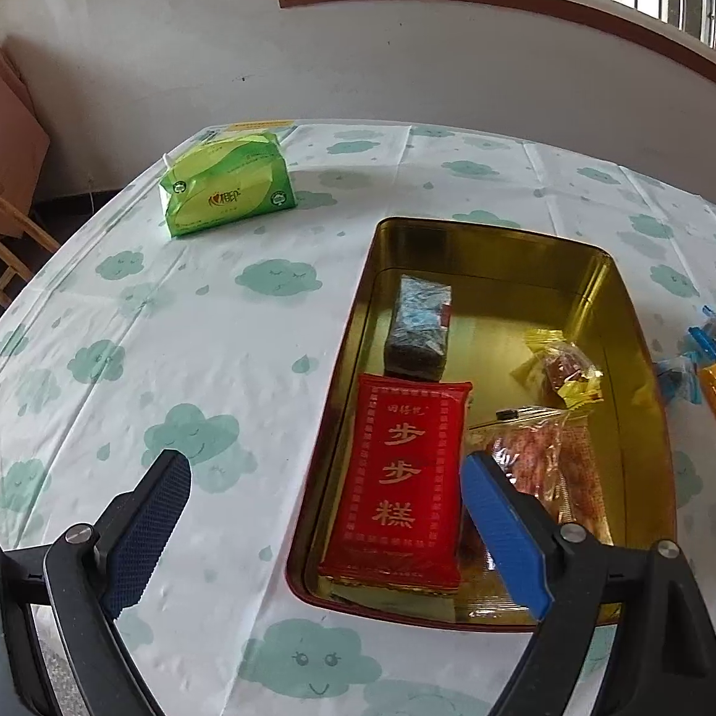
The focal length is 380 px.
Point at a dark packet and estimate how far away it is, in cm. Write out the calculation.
Pixel: (418, 327)
Endpoints: (390, 324), (447, 334)
Size in the image = sqrt((447 - 390)**2 + (334 - 324)**2) = 58 px
Real size ~ 3.4 cm
Depth = focal length * real size / size in the image = 380 * 3.4 / 58 = 22.3 cm
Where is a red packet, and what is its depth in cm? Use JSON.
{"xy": [403, 475], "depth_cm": 16.4}
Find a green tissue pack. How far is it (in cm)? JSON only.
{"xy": [225, 185], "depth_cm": 33.5}
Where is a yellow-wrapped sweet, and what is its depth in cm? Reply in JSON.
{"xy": [563, 370], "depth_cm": 19.4}
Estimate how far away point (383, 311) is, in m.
0.264
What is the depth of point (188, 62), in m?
1.055
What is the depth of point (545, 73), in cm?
74.3
